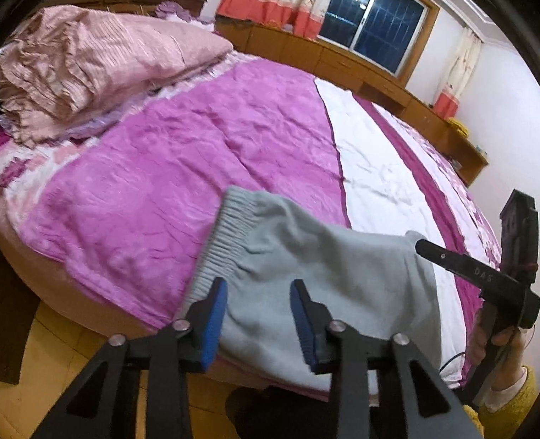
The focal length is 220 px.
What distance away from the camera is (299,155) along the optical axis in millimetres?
384

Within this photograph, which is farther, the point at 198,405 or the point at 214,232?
the point at 198,405

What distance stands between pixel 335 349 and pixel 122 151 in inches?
11.59

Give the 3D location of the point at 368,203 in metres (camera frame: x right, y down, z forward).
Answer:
(0.171, -0.028, 0.348)

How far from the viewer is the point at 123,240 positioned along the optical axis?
15.9cm

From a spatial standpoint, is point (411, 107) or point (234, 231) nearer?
point (234, 231)

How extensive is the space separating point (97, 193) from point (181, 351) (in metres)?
0.192

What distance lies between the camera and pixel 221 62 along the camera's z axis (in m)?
0.740

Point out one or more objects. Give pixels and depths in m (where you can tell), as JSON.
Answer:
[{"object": "bed", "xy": [202, 156], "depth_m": 0.283}, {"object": "ribbed elastic waistband", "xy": [226, 231], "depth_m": 0.164}, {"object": "crumpled pink duvet", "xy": [88, 60]}]

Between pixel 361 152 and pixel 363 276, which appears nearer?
pixel 363 276

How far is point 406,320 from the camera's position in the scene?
18.4 cm

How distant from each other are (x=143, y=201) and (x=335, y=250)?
0.193 metres

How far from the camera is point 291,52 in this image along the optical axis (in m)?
1.762

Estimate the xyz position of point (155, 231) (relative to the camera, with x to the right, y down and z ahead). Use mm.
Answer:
(-103, 11, 177)

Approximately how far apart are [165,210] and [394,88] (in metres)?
2.659

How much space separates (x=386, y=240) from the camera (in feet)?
0.708

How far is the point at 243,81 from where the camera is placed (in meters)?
0.612

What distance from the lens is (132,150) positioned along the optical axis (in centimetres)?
23.3
